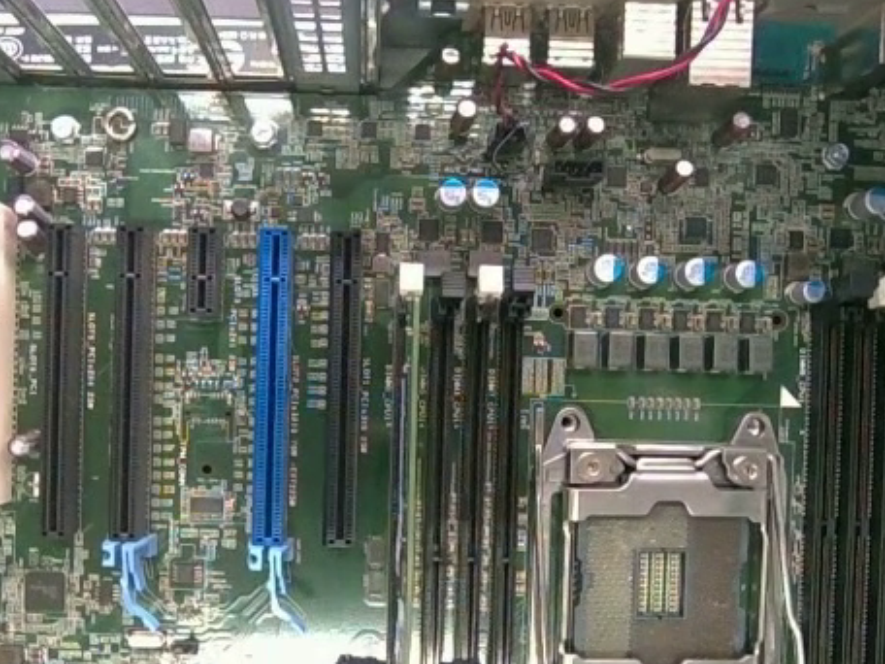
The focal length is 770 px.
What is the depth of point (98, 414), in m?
0.225
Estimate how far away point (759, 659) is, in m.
0.226
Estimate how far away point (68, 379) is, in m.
0.222
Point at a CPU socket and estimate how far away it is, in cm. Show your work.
Location: (658, 589)
Endpoints: (531, 575), (791, 583)
Span in pixels = sqrt((791 - 531)^2 + (583 - 575)^2) = 260 px
Real span ≈ 7.6 cm
Distance = focal length * real span / span in pixels = 770 * 7.6 / 260 = 22.5 cm
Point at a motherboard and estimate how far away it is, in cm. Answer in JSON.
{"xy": [358, 375], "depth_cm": 22.4}
